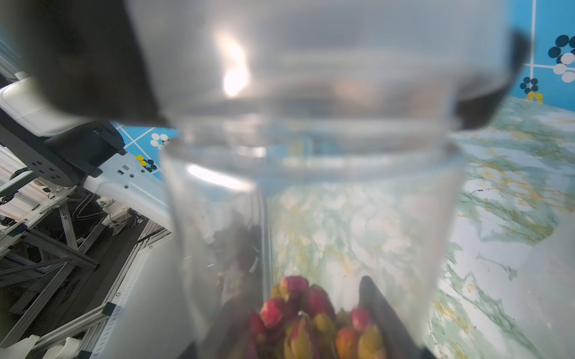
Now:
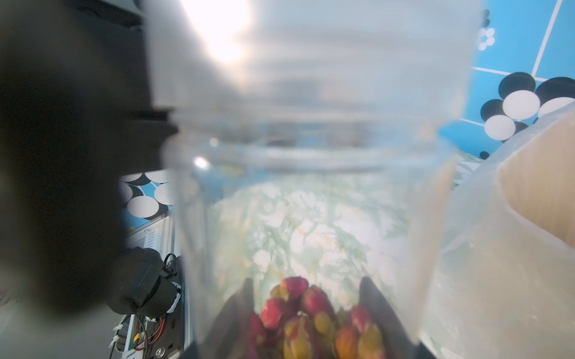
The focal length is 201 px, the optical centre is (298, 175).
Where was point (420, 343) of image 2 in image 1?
on the gripper
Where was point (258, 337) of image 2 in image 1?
on the gripper
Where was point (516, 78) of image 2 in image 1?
out of view
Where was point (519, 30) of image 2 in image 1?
out of view
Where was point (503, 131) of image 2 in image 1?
out of view
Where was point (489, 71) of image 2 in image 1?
out of view
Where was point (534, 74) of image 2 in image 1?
out of view
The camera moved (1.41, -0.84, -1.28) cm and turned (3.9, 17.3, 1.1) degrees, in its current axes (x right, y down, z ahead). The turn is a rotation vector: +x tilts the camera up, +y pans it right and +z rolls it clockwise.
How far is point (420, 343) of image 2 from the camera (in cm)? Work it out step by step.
Same point in image 1: it moves with the camera, so can't triangulate
Depth by eye ≈ 6.9 cm
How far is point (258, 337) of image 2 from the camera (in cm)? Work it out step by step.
Same point in image 1: it moves with the camera, so can't triangulate
Depth by eye ≈ 6.3 cm
